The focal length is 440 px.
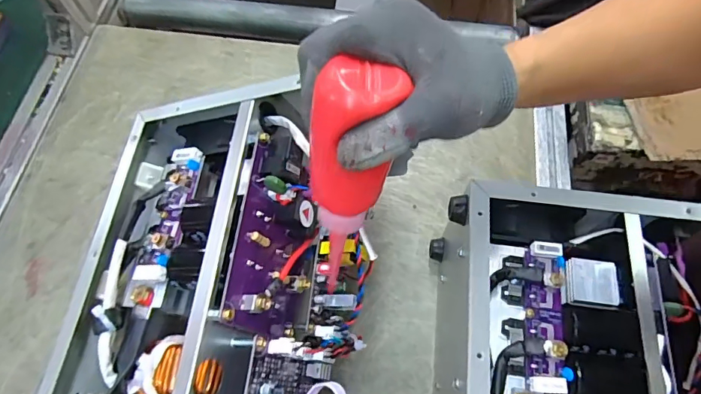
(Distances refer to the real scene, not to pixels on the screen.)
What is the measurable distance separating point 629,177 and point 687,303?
1.082 feet

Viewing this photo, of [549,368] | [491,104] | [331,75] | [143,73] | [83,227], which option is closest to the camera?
[331,75]

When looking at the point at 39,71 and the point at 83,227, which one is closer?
the point at 83,227

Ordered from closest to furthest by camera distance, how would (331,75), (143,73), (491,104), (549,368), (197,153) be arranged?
1. (331,75)
2. (491,104)
3. (549,368)
4. (197,153)
5. (143,73)

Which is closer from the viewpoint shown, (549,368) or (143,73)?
(549,368)

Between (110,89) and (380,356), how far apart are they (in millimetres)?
473

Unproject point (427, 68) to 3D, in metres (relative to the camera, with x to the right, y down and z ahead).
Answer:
(0.038, -0.063, 0.218)

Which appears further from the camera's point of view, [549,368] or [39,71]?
[39,71]

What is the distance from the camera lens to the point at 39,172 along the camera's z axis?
1.768 feet

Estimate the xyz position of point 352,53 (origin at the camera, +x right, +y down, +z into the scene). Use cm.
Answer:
(0.1, -7.3, 22.4)

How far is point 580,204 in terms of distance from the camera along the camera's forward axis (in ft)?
1.119

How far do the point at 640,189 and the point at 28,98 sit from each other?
2.791ft

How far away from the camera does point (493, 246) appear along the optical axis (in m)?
0.358

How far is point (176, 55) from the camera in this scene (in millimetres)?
599

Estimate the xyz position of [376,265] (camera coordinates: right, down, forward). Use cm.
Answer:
(2.9, 7.5, 48.2)

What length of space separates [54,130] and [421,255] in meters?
0.476

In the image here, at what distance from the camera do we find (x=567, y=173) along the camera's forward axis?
0.534 m

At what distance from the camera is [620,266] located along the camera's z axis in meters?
0.360

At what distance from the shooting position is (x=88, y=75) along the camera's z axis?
59.8 centimetres

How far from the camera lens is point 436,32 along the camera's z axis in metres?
0.231

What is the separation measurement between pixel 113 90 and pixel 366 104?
0.496 meters

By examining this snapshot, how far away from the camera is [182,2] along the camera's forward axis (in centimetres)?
66.4
